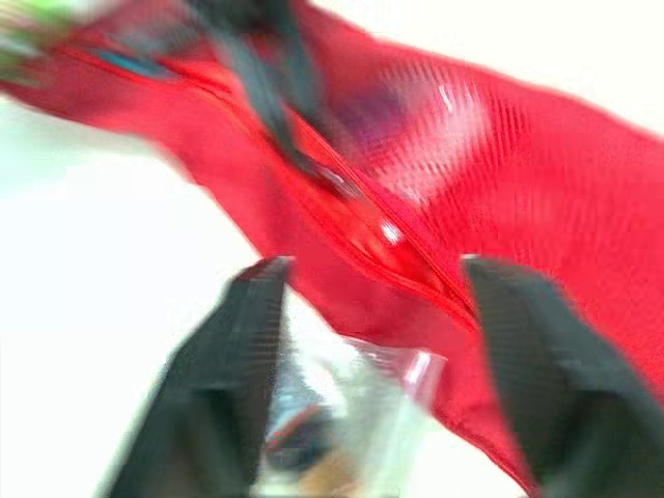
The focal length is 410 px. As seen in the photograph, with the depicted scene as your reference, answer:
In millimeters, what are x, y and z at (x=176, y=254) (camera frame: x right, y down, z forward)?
(-81, 2, 207)

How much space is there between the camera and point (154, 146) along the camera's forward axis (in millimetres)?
237

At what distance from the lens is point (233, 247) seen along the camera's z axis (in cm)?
20.5

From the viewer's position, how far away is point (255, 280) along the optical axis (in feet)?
0.260

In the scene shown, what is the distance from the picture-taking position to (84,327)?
0.613 ft

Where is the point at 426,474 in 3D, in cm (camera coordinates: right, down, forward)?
(3.7, 8.9, 15.9)

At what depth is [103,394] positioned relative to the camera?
17.1 centimetres

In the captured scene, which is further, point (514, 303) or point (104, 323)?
point (104, 323)

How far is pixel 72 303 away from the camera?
19.3 cm

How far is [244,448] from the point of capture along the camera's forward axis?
2.67 inches

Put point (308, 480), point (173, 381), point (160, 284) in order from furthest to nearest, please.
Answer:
point (160, 284)
point (308, 480)
point (173, 381)

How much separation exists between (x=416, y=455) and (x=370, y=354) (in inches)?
1.74

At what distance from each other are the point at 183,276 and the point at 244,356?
149 mm

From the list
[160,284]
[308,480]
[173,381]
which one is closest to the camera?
[173,381]

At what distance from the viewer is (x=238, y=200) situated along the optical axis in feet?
0.663

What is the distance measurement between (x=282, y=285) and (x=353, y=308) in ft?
0.330

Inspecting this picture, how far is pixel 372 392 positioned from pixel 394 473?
3.1 centimetres

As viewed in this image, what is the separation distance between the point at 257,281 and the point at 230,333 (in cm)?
1.4

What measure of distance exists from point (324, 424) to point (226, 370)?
112mm

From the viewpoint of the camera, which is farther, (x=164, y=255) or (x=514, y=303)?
(x=164, y=255)

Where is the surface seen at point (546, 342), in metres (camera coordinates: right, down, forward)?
(0.034, 0.015, 0.065)

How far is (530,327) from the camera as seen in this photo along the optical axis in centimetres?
6.9
